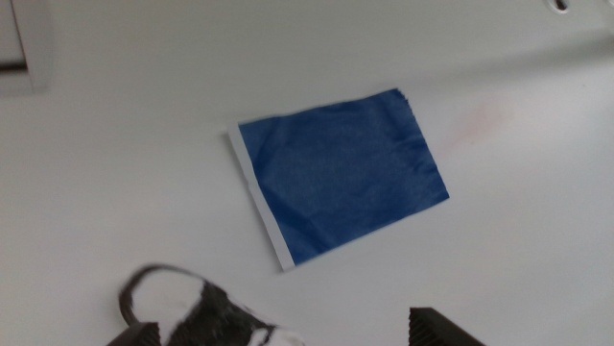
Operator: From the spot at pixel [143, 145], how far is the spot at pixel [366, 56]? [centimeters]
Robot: Approximately 21.9 cm.
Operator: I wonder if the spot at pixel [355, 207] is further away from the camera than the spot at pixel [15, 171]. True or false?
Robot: true
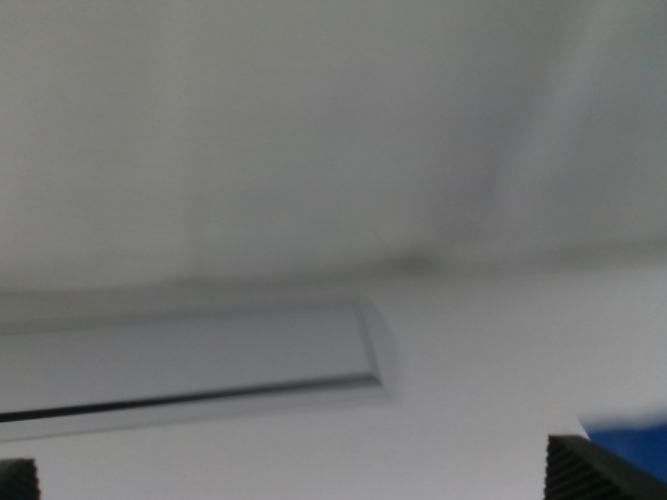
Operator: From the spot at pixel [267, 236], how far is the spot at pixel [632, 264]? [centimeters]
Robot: Approximately 35.4 cm.
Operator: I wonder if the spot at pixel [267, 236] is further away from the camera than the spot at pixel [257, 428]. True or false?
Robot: true
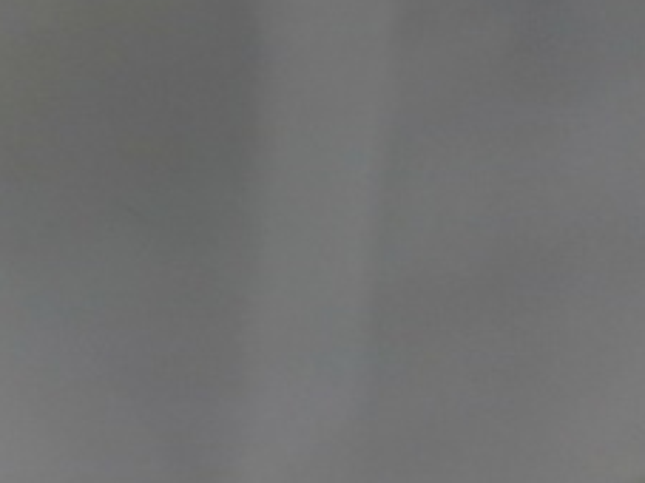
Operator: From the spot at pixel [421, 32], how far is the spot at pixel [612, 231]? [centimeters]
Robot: Approximately 11.2 cm.
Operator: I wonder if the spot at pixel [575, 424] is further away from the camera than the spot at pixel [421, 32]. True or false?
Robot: true
